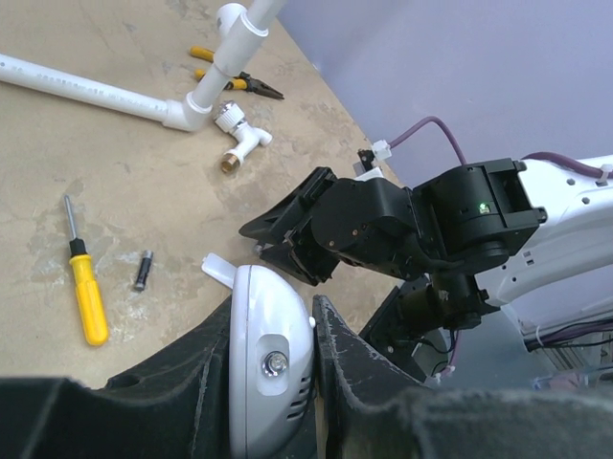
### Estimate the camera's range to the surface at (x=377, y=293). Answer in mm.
620

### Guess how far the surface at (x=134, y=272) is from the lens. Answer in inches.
16.1

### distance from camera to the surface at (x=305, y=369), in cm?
9.2

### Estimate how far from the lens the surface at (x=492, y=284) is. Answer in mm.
494

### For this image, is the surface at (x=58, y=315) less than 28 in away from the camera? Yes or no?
yes

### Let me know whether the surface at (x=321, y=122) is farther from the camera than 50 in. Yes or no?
no

